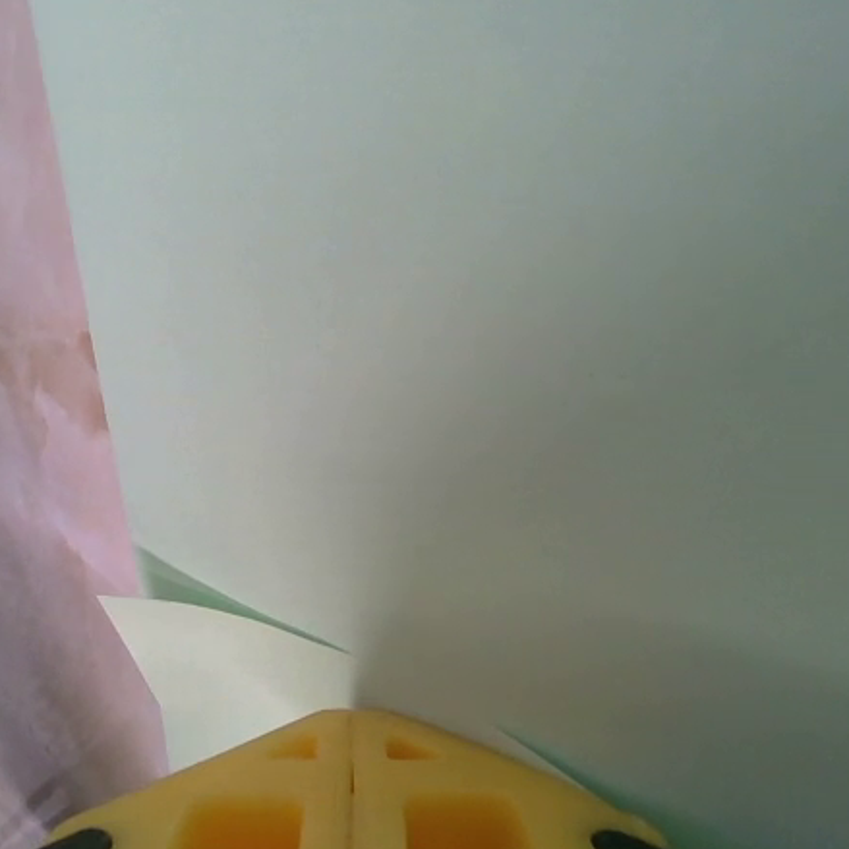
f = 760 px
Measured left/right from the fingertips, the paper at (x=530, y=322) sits 1.4 centimeters right.
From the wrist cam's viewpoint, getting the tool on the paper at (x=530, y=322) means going up.
